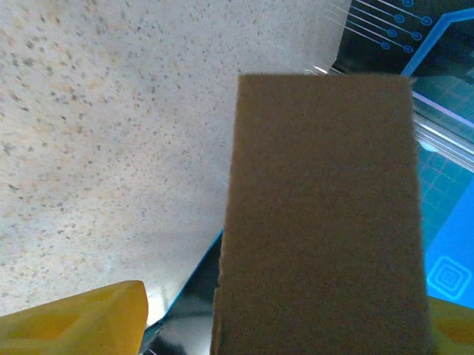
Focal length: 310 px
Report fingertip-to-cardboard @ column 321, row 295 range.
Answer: 0.040 m
